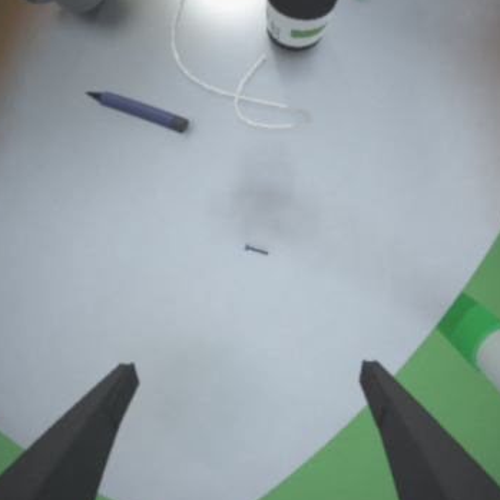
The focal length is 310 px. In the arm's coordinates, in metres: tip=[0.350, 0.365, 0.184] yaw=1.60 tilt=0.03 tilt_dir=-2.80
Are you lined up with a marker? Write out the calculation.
Marker: pixel (141, 111)
Going straight down, the gripper lands at: (258, 251)
Offset right in the picture ≈ -0.123 m
Offset up in the picture ≈ 0.168 m
Picture right, in the arm's axes = (cos(yaw), sin(yaw)) = (cos(1.60), sin(1.60)) = (-0.029, 1.000)
Picture up, in the arm's axes = (-sin(yaw), cos(yaw)) = (-1.000, -0.029)
Move = offset right × picture right + offset up × picture up = -0.123 × (-0.029, 1.000) + 0.168 × (-1.000, -0.029) = (-0.164, -0.128) m
Target = tip + move = (0.350, 0.365) + (-0.164, -0.128) = (0.186, 0.237) m
Distance to move = √((-0.164)² + (-0.128)²) = 0.208 m
Lined up (within 0.02 m)? 0.208 ≥ 0.02, so no
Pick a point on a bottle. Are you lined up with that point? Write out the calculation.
Bottle: pixel (300, 0)
Going straight down, the gripper lands at: (258, 251)
Offset right in the picture ≈ 0.041 m
Offset up in the picture ≈ 0.240 m
Picture right, in the arm's axes = (cos(yaw), sin(yaw)) = (cos(1.60), sin(1.60)) = (-0.029, 1.000)
Picture up, in the arm's axes = (-sin(yaw), cos(yaw)) = (-1.000, -0.029)
Move = offset right × picture right + offset up × picture up = 0.041 × (-0.029, 1.000) + 0.240 × (-1.000, -0.029) = (-0.241, 0.034) m
Target = tip + move = (0.350, 0.365) + (-0.241, 0.034) = (0.109, 0.399) m
Distance to move = √((-0.241)² + 0.034²) = 0.243 m
Lined up (within 0.02 m)? 0.243 ≥ 0.02, so no
